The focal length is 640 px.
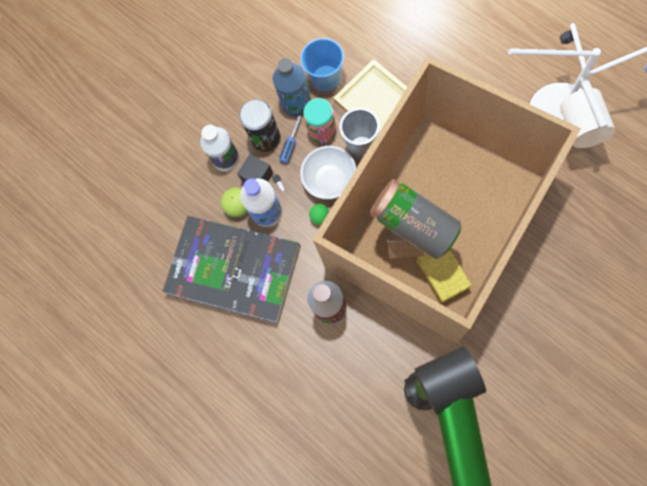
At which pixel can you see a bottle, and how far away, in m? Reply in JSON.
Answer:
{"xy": [326, 302], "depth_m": 1.135}

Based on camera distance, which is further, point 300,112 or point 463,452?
point 300,112

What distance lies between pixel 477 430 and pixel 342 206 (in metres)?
0.51

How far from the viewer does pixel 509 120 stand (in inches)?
46.76

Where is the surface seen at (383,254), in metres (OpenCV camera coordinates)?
(0.122, 0.023, 1.300)

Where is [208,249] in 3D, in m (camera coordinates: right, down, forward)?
(-0.236, 0.014, 1.306)

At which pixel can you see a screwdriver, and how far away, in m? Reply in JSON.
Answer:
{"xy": [288, 145], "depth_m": 1.362}

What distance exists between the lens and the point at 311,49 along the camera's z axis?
136.1 cm

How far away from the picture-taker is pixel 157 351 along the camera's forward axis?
1.30 meters

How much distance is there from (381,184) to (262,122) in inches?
10.94

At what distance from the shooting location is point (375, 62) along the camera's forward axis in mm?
1401

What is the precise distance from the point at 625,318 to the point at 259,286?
70.9cm

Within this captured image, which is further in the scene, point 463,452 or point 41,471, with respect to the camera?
point 41,471

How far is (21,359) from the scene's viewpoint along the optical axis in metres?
1.32

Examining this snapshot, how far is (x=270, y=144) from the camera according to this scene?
1.35 meters

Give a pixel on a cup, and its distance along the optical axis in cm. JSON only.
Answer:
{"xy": [323, 62], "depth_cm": 141.2}

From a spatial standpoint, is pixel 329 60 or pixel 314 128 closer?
pixel 314 128

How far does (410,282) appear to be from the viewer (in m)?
1.28

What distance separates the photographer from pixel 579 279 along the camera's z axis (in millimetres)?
1251

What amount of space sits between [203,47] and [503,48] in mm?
675
